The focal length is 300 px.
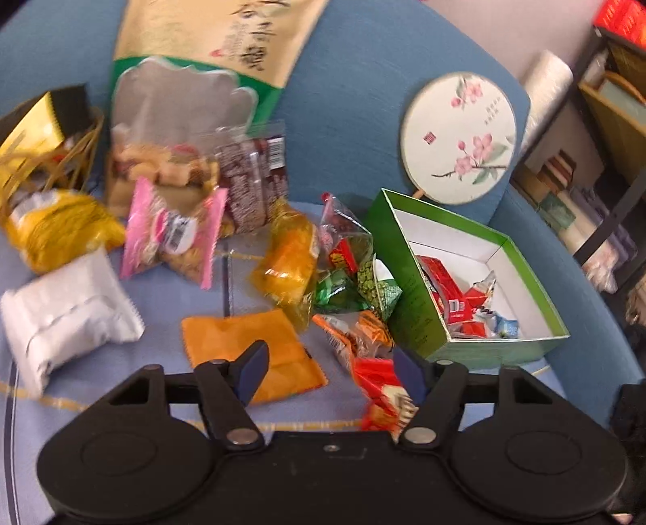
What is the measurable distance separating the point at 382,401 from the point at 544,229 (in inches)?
18.04

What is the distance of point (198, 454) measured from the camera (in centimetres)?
5.0

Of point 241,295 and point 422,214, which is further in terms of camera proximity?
point 422,214

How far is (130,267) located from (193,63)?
17.2 centimetres

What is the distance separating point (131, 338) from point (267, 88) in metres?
0.239

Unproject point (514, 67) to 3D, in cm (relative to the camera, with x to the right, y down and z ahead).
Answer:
(35.5, -40.8, 39.9)

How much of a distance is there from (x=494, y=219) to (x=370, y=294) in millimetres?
378

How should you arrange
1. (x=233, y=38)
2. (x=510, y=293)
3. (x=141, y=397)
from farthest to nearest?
1. (x=510, y=293)
2. (x=233, y=38)
3. (x=141, y=397)

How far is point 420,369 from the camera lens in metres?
0.099

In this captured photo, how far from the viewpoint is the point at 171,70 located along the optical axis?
17.4cm

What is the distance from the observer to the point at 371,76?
11.60 inches

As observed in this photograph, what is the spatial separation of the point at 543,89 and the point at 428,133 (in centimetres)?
34.2

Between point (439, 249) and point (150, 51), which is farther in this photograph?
point (439, 249)

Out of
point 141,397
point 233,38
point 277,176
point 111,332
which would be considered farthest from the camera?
point 277,176

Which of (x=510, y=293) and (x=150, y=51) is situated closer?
(x=150, y=51)

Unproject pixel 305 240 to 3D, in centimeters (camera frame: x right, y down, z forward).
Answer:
(-2.3, -2.9, 24.7)

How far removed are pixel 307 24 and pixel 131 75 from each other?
0.553ft

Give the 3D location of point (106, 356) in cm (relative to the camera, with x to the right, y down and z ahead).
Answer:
(-14.5, 5.2, 14.9)

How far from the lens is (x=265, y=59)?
0.215 metres

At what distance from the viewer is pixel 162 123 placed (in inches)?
7.76

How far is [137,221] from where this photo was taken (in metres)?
0.192

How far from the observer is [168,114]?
0.640ft

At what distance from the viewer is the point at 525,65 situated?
39.5 cm
